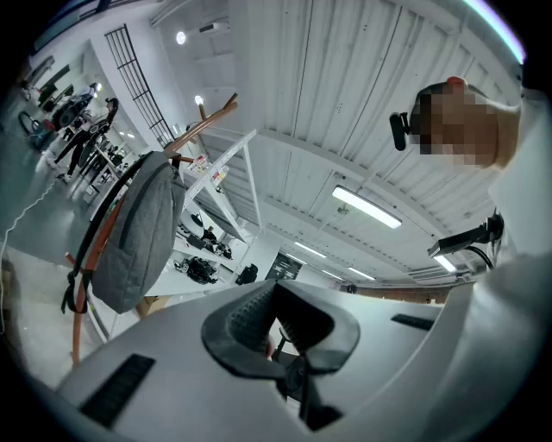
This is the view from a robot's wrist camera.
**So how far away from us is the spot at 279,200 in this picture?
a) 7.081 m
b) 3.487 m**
b)

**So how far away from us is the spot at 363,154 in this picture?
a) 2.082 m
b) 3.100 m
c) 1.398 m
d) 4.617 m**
c)

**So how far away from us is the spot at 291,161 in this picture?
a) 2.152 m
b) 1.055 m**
a)

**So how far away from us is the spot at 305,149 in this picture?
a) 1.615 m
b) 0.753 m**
a)

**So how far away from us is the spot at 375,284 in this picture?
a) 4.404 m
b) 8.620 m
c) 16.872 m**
a)

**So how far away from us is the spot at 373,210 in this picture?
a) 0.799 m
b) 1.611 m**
b)

